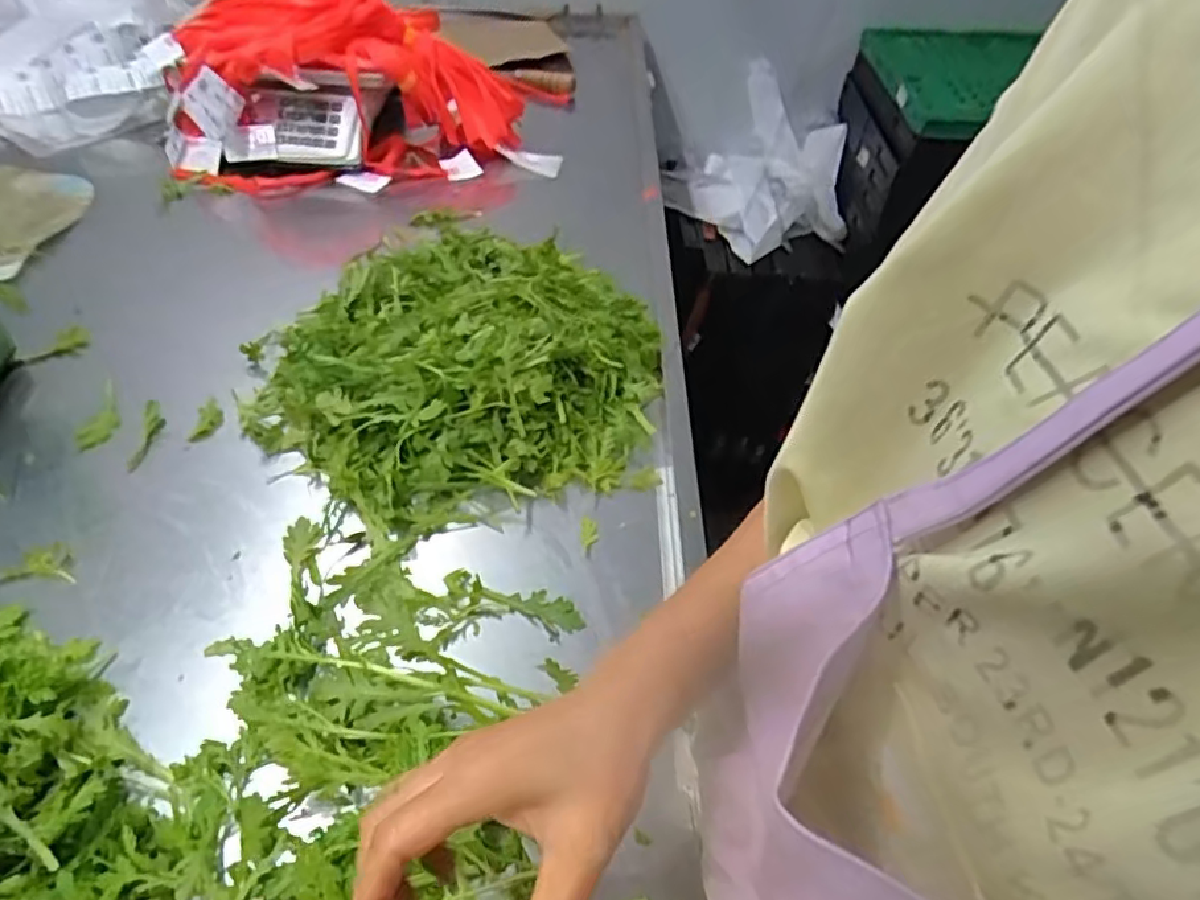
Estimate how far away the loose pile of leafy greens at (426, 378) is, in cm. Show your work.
Edges: (246, 354), (661, 354)
Real span ≈ 36.9 cm
Span in pixels = 661 − 246 = 415 px
Focal length ≈ 740 px
Distance = focal length × real span / span in pixels = 740 × 36.9 / 415 = 65.8 cm
